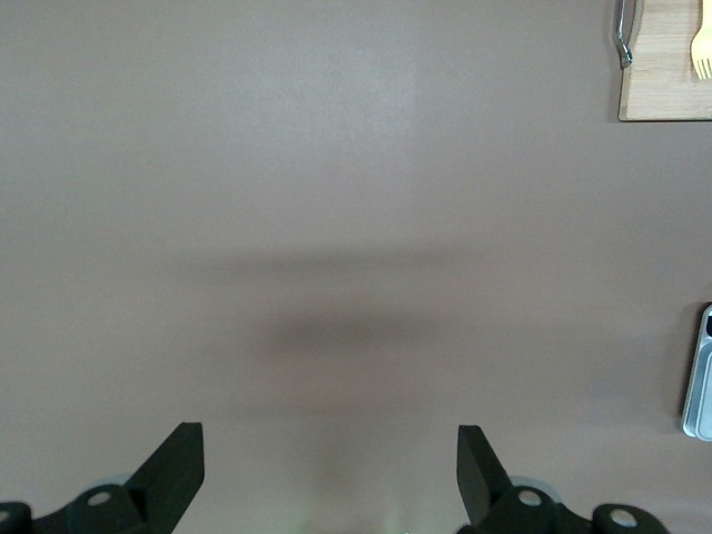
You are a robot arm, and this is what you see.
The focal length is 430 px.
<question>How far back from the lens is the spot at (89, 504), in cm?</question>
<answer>Approximately 10.1 centimetres.</answer>
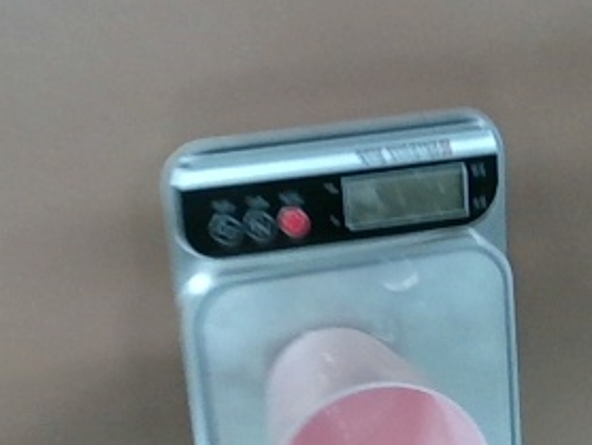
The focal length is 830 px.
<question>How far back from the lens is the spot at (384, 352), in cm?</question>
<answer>Approximately 32.6 centimetres.</answer>
